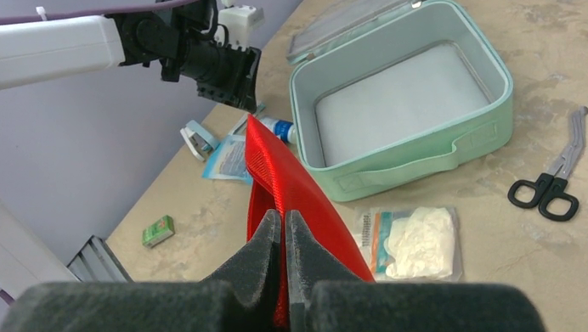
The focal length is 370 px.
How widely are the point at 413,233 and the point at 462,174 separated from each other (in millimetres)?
97

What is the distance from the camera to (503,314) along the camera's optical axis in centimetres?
3.3

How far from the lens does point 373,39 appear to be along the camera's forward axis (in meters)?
0.559

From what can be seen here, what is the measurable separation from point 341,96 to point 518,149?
27.4cm

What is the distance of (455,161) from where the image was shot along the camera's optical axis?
1.374ft

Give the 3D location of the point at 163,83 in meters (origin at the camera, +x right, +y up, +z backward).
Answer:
(-0.258, 0.163, -0.729)

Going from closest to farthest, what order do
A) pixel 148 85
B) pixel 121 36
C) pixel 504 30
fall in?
pixel 121 36 → pixel 504 30 → pixel 148 85

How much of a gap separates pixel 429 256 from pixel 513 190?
119 mm

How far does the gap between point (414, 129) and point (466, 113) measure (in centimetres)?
6.7

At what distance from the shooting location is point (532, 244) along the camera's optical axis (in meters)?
0.374

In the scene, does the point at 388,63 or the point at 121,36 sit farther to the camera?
the point at 388,63

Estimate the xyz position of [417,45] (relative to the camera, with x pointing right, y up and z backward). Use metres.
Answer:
(0.188, 0.184, -0.571)

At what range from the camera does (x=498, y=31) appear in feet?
1.791

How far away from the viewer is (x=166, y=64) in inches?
18.66

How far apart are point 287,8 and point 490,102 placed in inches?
21.89

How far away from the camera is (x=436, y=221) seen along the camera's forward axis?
1.377 feet

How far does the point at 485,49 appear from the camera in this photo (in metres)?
0.435

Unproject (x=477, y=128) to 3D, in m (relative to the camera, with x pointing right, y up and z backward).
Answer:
(0.200, 0.040, -0.404)

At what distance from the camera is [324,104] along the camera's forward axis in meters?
0.619

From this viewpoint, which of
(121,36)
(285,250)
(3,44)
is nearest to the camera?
(285,250)

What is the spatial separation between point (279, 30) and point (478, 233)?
617mm

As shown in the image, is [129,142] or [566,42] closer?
[566,42]

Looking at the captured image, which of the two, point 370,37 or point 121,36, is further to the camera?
point 370,37
